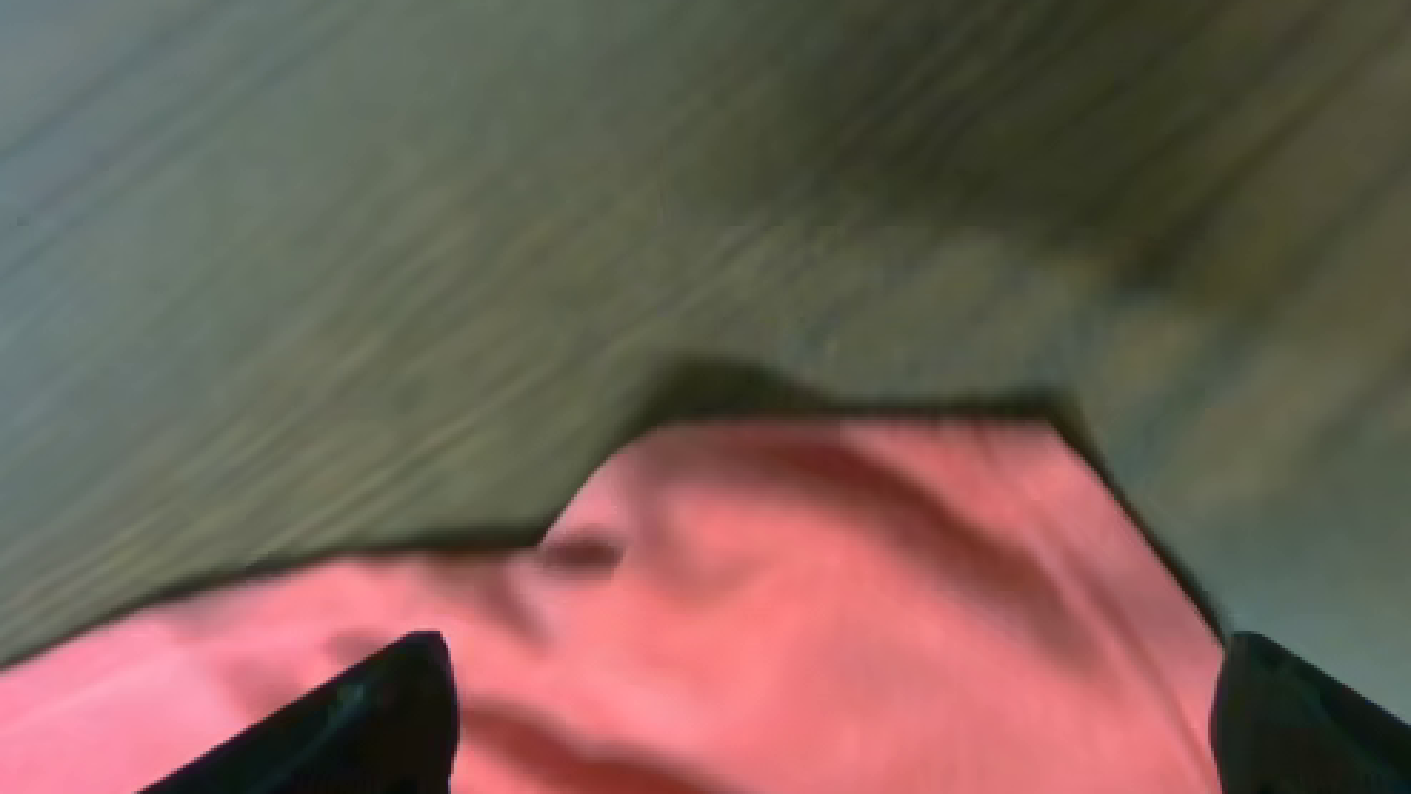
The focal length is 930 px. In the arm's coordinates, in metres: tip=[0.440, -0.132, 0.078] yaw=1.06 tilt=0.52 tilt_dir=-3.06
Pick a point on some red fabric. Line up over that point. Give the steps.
Red fabric: at (835, 661)
Spot straight below the gripper: (972, 547)
Gap right in the image ≈ -0.028 m
Gap up in the image ≈ -0.025 m
Image right, in the arm's axes = (cos(yaw), sin(yaw)) = (cos(1.06), sin(1.06)) = (0.489, 0.872)
Image up, in the arm's axes = (-sin(yaw), cos(yaw)) = (-0.872, 0.489)
Move = gap right × image right + gap up × image up = -0.028 × (0.489, 0.872) + (-0.025) × (-0.872, 0.489) = (0.008, -0.037) m
New position = tip + move = (0.440, -0.132) + (0.008, -0.037) = (0.448, -0.169) m
Length of the move = √(0.008² + (-0.037)²) = 0.038 m
Lined up to begin with (within 0.02 m)? 0.038 ≥ 0.02, so no
